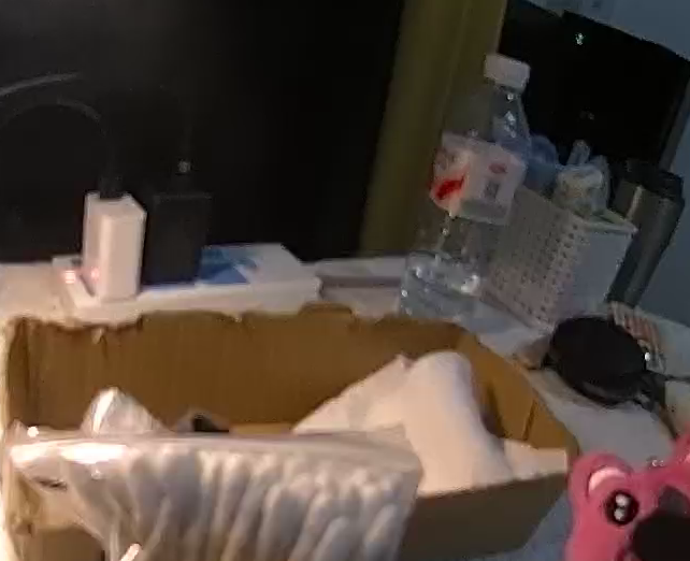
* **depth reading for the spot at pixel x=234, y=168 (centimetres):** 102.1
* **the spot at pixel x=542, y=428 camera depth (centimetres):** 33.6
* **camera range to the spot at pixel x=67, y=387 (centimetres):** 29.8
